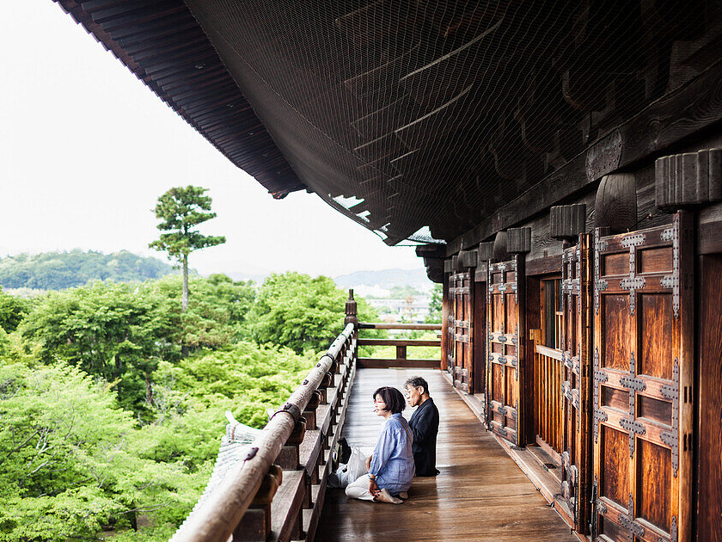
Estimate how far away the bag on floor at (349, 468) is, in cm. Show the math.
Opposite edges: (358, 447), (335, 487)
True size: about 32.4 cm
Size in pixels = sqrt((358 - 335)^2 + (487 - 447)^2) = 46 px
Focal length: about 600 px
Distance = focal length * true size / size in pixels = 600 * 32.4 / 46 = 422.6 cm
